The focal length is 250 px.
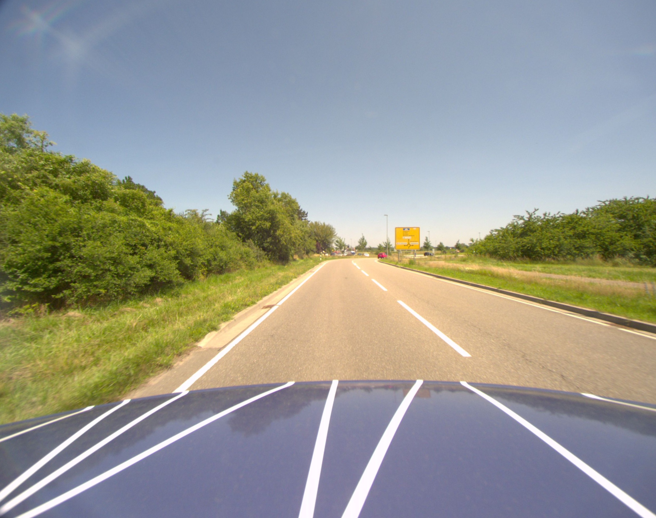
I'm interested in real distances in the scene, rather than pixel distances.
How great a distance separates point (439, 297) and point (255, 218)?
21322 mm

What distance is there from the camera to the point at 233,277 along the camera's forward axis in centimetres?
1494

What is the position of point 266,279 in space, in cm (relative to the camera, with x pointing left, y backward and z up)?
(349, -1433, -116)

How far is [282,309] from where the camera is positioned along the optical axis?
7492 mm

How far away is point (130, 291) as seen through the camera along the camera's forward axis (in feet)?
24.1

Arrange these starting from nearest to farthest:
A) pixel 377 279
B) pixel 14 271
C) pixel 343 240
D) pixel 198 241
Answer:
pixel 14 271 → pixel 198 241 → pixel 377 279 → pixel 343 240

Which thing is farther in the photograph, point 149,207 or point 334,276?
point 334,276

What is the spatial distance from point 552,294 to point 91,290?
14.1 metres

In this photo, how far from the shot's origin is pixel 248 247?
78.4 ft

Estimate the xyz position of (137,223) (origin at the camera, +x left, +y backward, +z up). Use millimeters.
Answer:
(6221, -8329, 1168)

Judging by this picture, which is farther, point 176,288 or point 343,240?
point 343,240

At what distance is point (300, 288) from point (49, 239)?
789cm

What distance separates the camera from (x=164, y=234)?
9.54m

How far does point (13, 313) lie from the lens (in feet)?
19.0

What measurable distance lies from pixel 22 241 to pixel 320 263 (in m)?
25.6

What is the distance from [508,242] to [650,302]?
2981cm

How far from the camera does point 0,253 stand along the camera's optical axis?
19.2 ft

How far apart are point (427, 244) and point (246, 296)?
57.2m

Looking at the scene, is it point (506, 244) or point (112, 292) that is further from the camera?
point (506, 244)

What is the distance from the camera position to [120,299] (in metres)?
7.25

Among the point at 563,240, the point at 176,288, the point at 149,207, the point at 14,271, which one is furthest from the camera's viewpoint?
the point at 563,240

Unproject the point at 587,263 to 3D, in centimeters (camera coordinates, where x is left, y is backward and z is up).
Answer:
(-2981, -2772, -47)

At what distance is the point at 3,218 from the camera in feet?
22.6
